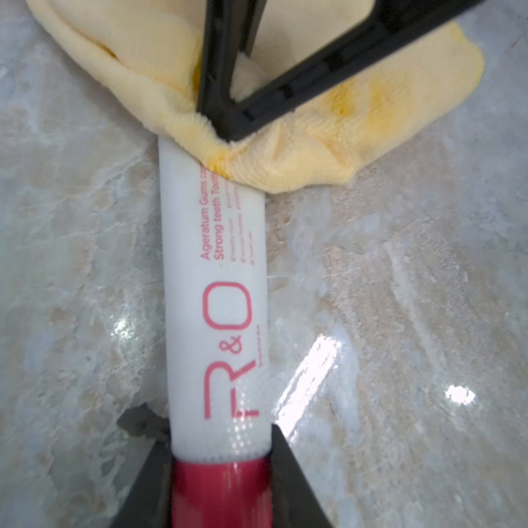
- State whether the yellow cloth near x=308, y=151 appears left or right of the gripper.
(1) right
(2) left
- 1
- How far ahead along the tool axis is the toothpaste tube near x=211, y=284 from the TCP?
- 0.013 m
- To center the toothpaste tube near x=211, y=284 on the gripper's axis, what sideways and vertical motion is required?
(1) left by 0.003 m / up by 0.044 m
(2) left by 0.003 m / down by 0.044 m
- 1
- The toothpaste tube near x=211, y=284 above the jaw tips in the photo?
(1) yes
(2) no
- 1
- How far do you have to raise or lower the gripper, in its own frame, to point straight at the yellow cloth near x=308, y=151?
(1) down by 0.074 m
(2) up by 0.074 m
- 2
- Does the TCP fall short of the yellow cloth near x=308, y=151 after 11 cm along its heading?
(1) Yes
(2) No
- 2
